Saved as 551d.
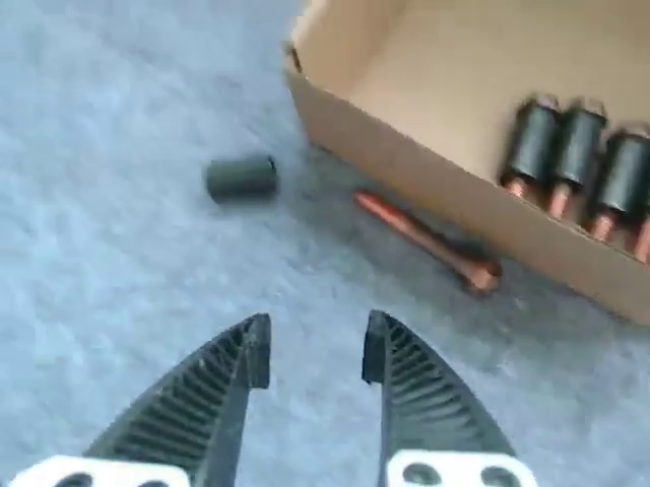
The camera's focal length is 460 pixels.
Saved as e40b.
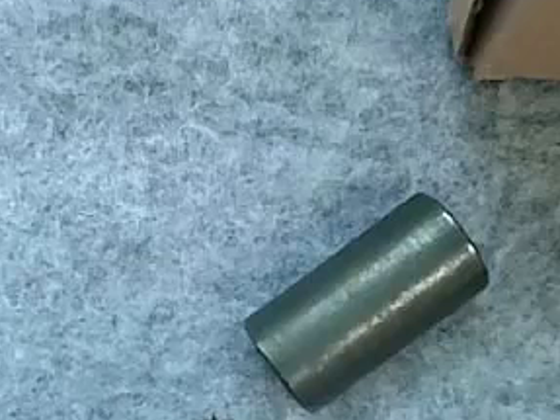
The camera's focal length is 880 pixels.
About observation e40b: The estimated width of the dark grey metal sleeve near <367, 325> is 17 mm.
